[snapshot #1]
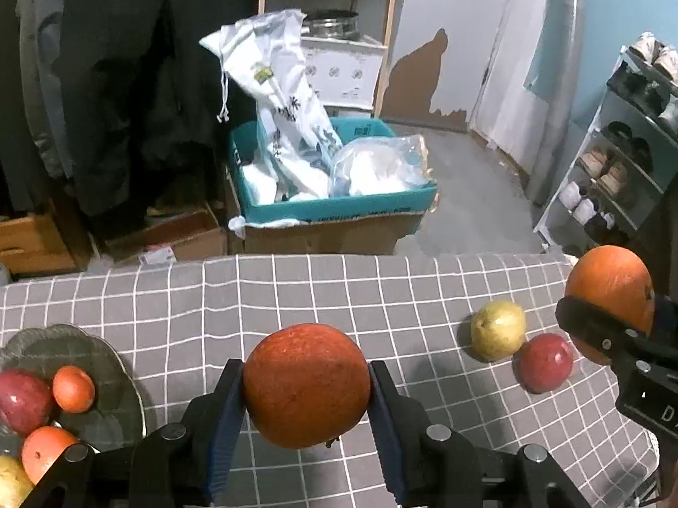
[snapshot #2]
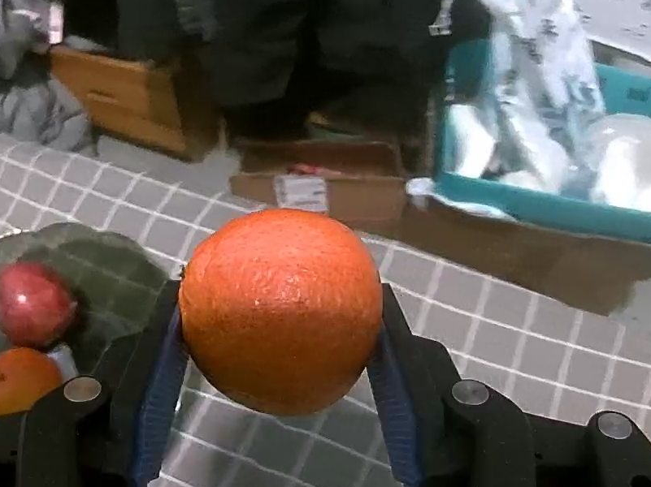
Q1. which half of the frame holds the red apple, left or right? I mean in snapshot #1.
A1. right

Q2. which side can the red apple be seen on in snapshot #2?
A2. left

